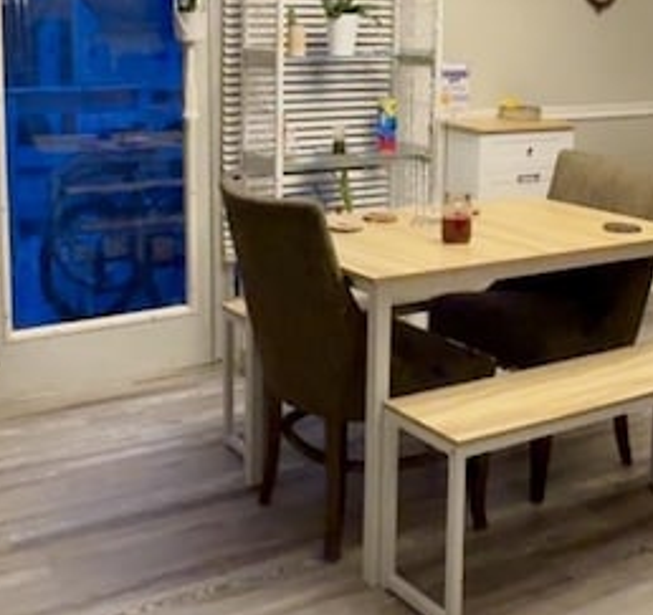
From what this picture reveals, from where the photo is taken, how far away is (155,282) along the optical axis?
4273 mm

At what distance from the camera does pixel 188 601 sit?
2718 mm

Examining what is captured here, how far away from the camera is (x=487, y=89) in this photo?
4.73 meters

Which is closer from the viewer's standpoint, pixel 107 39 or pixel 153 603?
pixel 153 603

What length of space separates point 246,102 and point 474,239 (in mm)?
1546

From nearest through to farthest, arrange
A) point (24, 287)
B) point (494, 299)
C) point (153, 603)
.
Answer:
1. point (153, 603)
2. point (494, 299)
3. point (24, 287)

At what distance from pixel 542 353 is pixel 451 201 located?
1.85ft

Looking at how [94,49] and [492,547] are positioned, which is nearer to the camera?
[492,547]

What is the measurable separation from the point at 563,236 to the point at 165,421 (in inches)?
63.6

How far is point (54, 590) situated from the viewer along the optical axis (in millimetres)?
2789

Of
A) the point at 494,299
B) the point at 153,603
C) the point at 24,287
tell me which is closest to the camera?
the point at 153,603

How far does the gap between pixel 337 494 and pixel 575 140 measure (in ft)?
9.16

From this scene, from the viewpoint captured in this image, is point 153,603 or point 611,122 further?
point 611,122

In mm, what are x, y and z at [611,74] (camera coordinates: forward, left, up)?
(5078, -1422, 1158)

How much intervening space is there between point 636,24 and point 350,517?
3161 mm

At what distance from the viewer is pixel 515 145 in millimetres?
4490

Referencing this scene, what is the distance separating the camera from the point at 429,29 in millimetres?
4237

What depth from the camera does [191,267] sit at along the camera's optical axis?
4295 mm

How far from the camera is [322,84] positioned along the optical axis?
168 inches

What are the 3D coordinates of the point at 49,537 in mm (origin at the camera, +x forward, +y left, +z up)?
(3049, 733, -599)

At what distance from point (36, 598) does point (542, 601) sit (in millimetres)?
1222

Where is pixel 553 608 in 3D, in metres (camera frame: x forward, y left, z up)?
(2.64, -0.55, -0.71)

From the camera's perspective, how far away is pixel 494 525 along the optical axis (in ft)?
10.0
